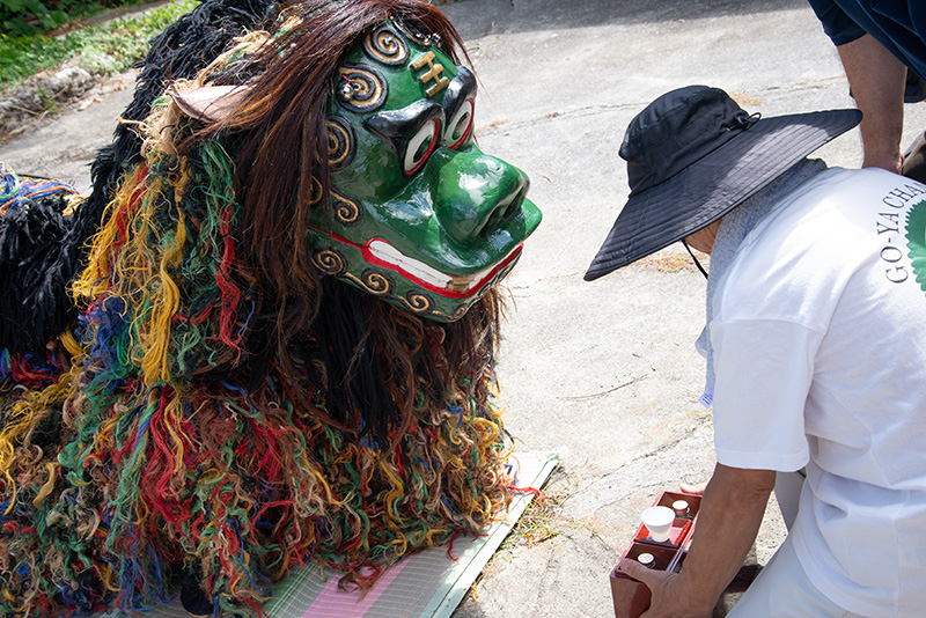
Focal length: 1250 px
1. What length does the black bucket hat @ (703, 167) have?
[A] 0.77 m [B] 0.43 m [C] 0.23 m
[B]
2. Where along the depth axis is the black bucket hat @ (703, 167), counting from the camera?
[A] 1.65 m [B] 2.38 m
[A]
